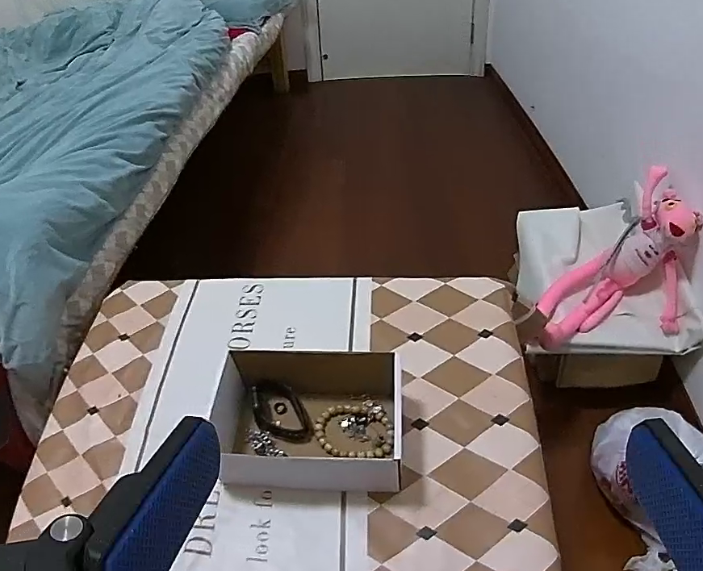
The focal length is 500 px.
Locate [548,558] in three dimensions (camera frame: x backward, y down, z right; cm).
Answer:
(-37.2, 24.7, 16.8)

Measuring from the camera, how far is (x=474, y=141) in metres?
1.894

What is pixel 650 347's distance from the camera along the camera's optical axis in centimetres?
82.6

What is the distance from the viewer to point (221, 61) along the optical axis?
1.386 m

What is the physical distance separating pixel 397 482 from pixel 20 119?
1.320m

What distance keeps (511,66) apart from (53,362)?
2.118 metres

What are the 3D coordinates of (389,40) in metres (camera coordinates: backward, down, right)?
(-2.331, -1.252, 0.163)

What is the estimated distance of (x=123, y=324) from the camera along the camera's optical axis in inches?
25.13

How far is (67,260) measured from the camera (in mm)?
657

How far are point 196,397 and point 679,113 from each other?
1.001 m

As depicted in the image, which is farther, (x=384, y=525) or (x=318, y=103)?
(x=318, y=103)

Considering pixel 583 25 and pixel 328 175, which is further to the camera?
pixel 328 175

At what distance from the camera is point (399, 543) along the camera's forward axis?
40.4 cm

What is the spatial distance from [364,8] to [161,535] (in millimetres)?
2562

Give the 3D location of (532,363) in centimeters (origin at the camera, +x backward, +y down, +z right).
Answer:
(-97.8, 16.4, 37.2)

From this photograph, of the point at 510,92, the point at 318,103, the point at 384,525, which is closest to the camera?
the point at 384,525

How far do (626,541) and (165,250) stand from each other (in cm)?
146.0

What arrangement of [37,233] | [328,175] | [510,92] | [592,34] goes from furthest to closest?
1. [510,92]
2. [328,175]
3. [592,34]
4. [37,233]

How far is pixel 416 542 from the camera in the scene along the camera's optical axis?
15.86 inches

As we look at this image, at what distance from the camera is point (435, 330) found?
58.9 cm

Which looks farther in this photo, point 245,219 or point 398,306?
point 245,219

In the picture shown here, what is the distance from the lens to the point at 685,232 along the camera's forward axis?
2.514 feet

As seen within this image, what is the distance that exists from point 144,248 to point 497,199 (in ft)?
3.845
